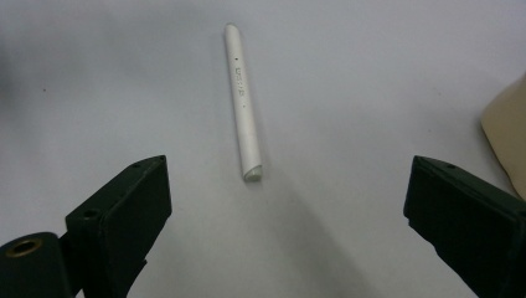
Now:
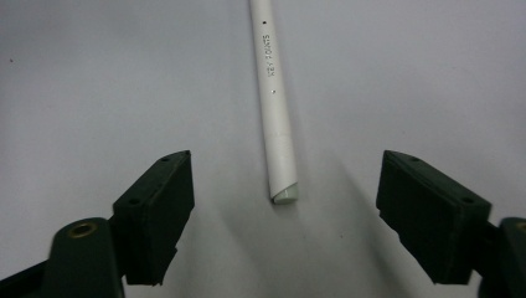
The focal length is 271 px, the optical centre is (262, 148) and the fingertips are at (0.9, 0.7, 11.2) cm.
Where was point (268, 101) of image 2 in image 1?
[240, 113]
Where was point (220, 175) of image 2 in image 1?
[207, 165]
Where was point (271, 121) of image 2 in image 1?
[242, 126]
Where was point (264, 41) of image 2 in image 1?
[237, 72]
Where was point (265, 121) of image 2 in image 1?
[238, 126]
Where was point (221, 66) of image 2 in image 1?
[205, 91]
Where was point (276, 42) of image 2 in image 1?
[245, 72]
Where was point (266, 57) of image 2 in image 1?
[238, 83]
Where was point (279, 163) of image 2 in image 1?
[248, 153]
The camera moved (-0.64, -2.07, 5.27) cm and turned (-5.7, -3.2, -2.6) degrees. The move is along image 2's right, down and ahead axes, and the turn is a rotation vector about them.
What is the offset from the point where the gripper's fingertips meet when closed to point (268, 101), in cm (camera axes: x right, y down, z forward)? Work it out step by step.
Match in image 1: (240, 113)
Lens distortion: small
Without the rotation = (240, 113) rotated by (5.7, 3.2, 2.6) degrees = (257, 85)
Parallax in y = 85 − 101 = -16 px
Pixels from centre = 85 − 148 = -63 px
Depth = (focal length × move down − pixels from centre × move ahead) / parallax = (271 × (-2.07) − (-63) × 5.27) / (-16) = (-560.97 − (-332.01)) / (-16) = -228.96 / (-16) = 14.3 cm
Right of the camera = (x − centre x) × depth / focal length = (268 − 262) × 14.3 / 271 = 0.3 cm
Down from the camera = (y − centre y) × depth / focal length = (101 − 148) × 14.3 / 271 = -2.5 cm
Offset = (right, down, depth) − fingertips = (0.3, -2.5, 14.3) − (0.9, 0.7, 11.2) = (-0.6, -3.2, 3.1) cm
Would the fingertips close on that exact spot? no
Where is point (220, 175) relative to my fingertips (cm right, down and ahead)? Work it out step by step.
Match in image 1: (207, 165)
Lens distortion: small
Without the rotation = (207, 165) rotated by (5.7, 3.2, 2.6) degrees = (223, 136)
Parallax in y = 136 − 175 = -39 px
Pixels from centre = 136 − 148 = -12 px
Depth = (focal length × move down − pixels from centre × move ahead) / parallax = (271 × (-2.07) − (-12) × 5.27) / (-39) = (-560.97 − (-63.24)) / (-39) = -497.73 / (-39) = 12.8 cm
Right of the camera = (x − centre x) × depth / focal length = (220 − 262) × 12.8 / 271 = -2.0 cm
Down from the camera = (y − centre y) × depth / focal length = (175 − 148) × 12.8 / 271 = 1.3 cm
Offset = (right, down, depth) − fingertips = (-2.0, 1.3, 12.8) − (0.9, 0.7, 11.2) = (-2.9, 0.6, 1.6) cm
Would the fingertips close on that exact spot? maybe
